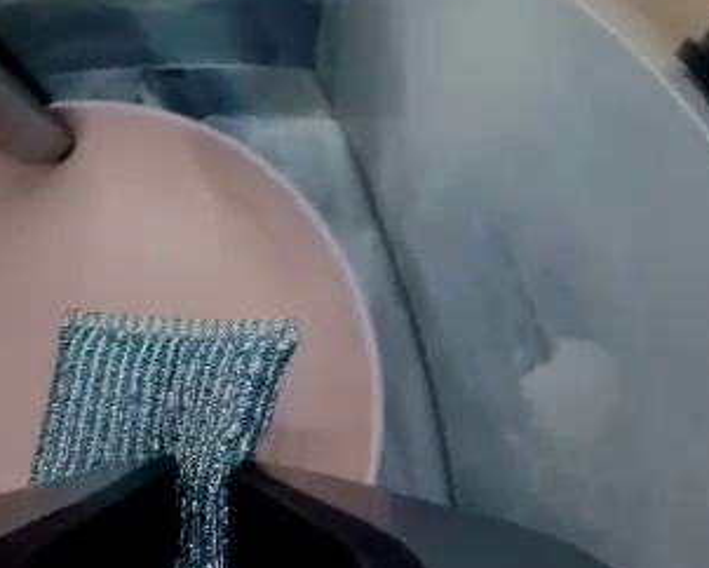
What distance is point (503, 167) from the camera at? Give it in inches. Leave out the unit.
4.4
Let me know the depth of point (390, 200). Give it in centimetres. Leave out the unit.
17.9
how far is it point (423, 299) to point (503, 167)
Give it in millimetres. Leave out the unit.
67
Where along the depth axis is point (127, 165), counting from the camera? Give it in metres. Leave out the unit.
0.131
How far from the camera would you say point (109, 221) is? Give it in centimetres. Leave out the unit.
13.3
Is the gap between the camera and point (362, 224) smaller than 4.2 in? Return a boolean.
False
